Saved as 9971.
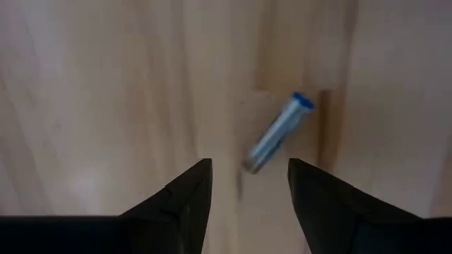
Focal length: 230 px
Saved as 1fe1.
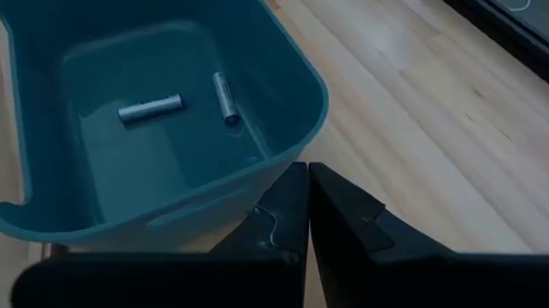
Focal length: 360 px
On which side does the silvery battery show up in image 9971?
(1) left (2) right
2
